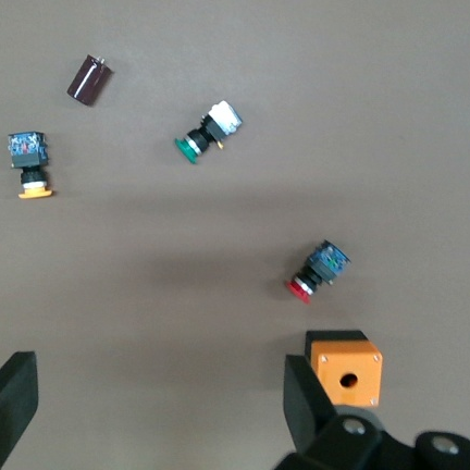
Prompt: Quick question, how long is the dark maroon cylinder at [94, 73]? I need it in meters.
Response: 0.055 m

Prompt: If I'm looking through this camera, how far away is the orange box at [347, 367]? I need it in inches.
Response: 20.1 in

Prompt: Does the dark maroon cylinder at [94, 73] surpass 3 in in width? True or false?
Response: false

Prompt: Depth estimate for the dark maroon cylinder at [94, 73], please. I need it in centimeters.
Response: 48.2 cm

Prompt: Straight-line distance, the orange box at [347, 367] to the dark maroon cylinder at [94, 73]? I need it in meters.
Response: 0.462 m

